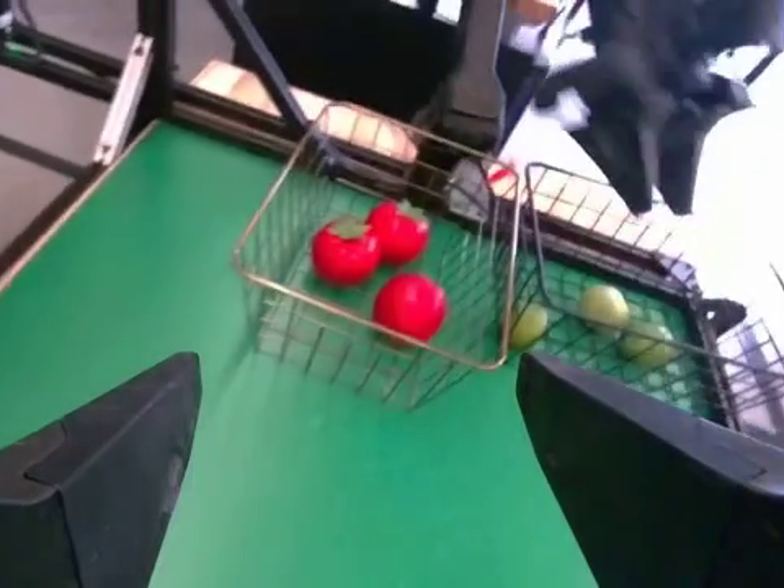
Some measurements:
If a pointer landed on the red tomato at [410, 299] when it was meant for the yellow-green round fruit at [642, 345], which direction would correct it, right or left?
right

If the red tomato at [410, 299] is tapped gently on its left side as the camera sees it, so it shifts a bit, are the yellow-green round fruit at [642, 345] and the red tomato at [410, 299] closer together or further apart afterwards?
closer together

